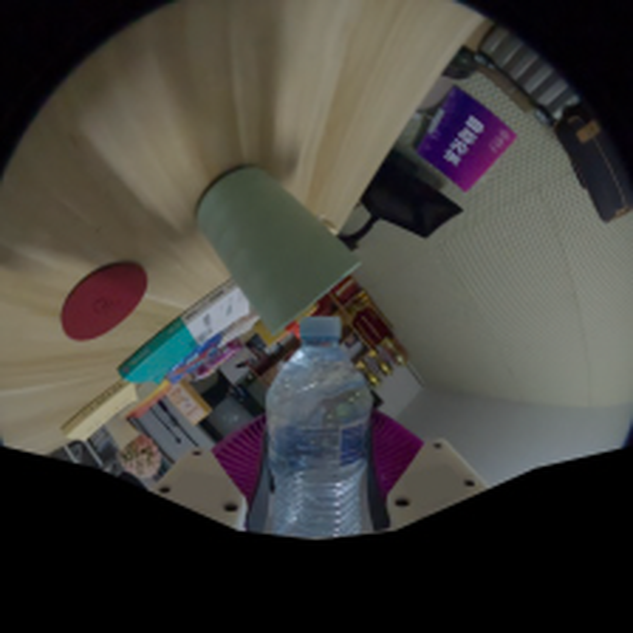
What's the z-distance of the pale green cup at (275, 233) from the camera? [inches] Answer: 5.4 in, roughly.
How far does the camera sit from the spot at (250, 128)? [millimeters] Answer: I'd estimate 123 mm.
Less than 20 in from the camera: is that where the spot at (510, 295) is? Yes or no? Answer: No.
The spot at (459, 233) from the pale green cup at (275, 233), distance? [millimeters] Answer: I get 1779 mm.
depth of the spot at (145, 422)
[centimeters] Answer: That's 291.6 cm.
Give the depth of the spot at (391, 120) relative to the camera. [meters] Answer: Roughly 0.190 m from the viewpoint.
